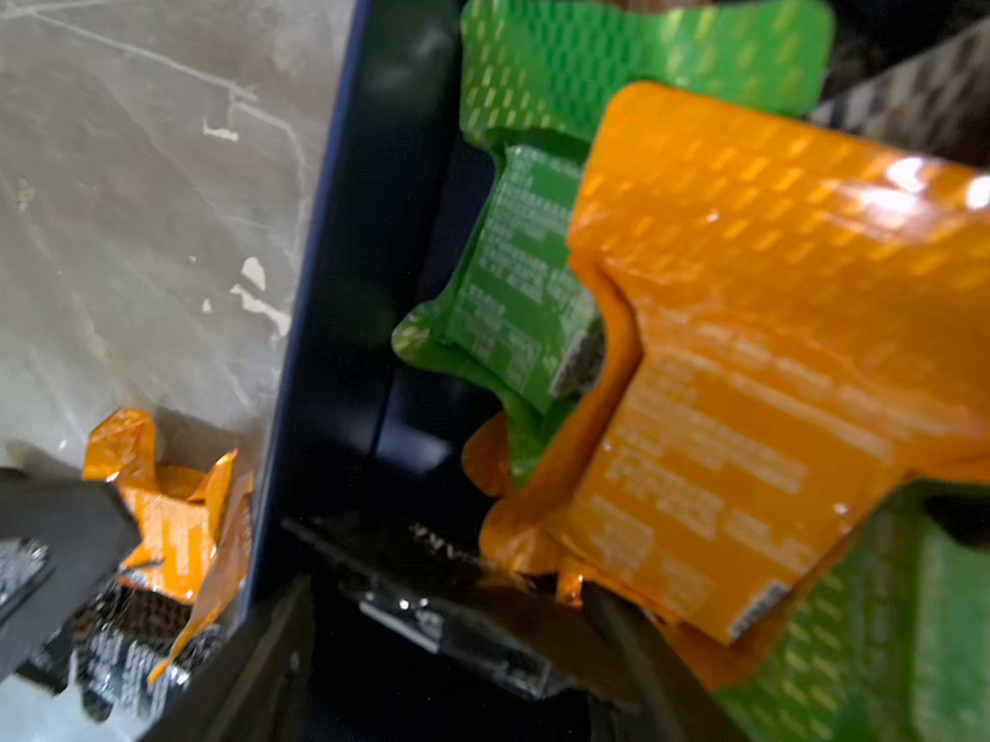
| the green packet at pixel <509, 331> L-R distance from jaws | Right by 1.5 cm. |
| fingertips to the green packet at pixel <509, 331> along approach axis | 2.4 cm. |
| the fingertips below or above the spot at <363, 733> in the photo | Above. |
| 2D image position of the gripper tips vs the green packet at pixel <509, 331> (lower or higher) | Lower. |
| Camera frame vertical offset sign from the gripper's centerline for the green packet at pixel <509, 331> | Up. |
